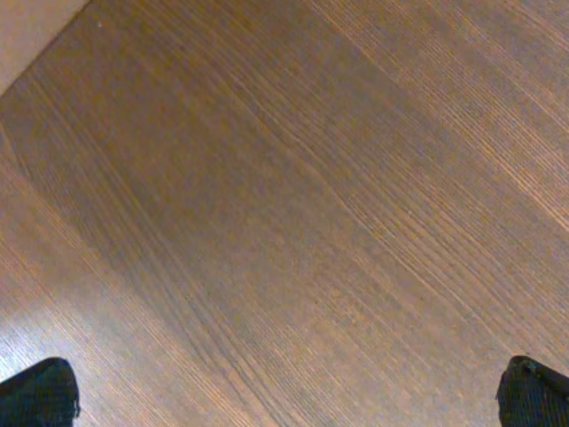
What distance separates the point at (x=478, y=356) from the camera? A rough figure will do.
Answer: 33 cm, roughly.
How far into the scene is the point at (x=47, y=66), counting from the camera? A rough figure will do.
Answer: Maybe 41 cm.
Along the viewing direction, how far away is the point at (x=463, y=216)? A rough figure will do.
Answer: I'd say 35 cm.
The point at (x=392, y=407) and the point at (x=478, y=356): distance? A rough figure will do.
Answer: I get 8 cm.
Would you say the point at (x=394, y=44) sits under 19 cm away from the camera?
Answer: No
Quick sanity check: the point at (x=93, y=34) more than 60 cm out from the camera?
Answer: No
